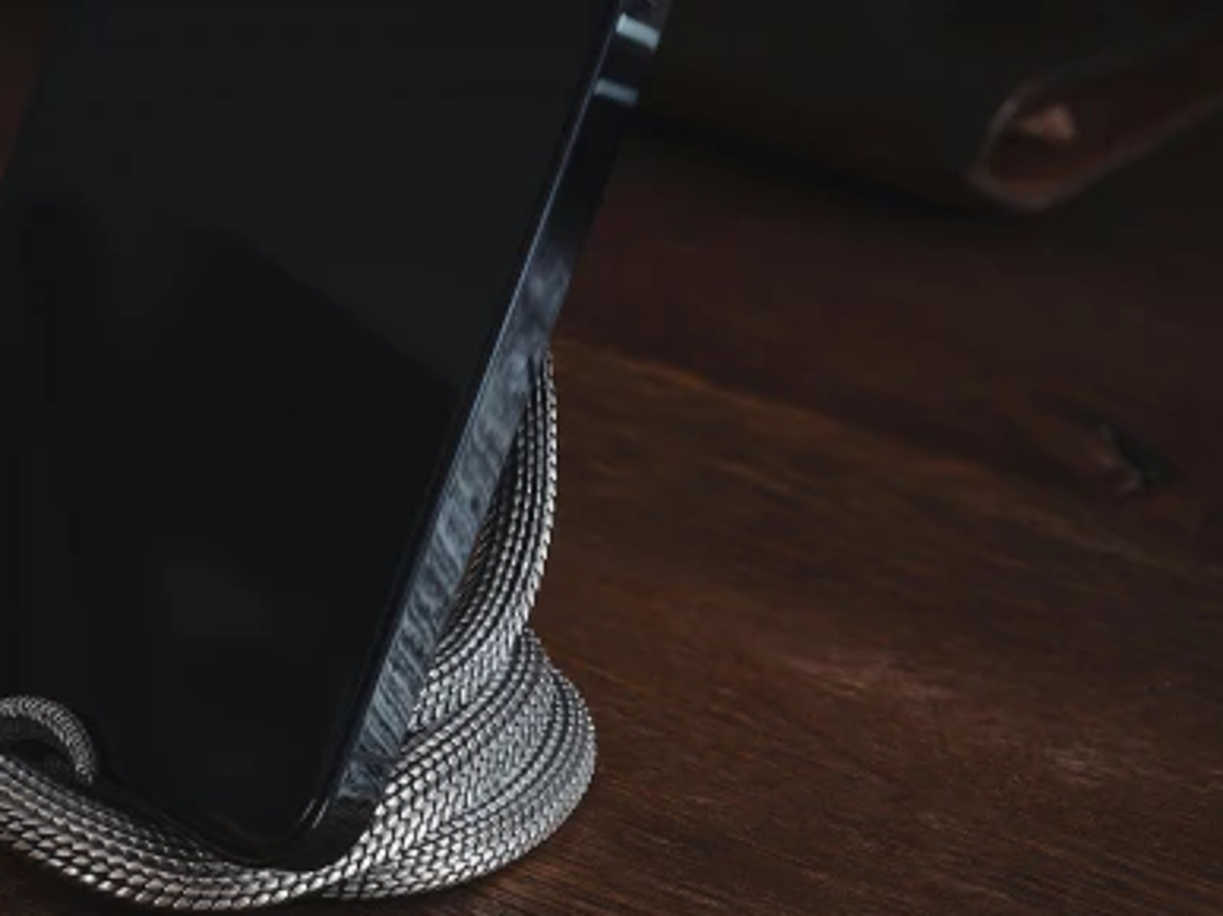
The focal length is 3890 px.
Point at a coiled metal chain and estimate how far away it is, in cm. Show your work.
Pixel: (434, 791)
Edges: (11, 848), (567, 677)
Apparent span = √((567 − 11)² + (848 − 677)²) = 582 px
Actual span ≈ 8.3 cm
Depth = focal length × actual span ÷ apparent span = 3890 × 8.3 ÷ 582 = 55.5 cm
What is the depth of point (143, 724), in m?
0.541
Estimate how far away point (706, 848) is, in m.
0.579
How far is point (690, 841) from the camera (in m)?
0.580
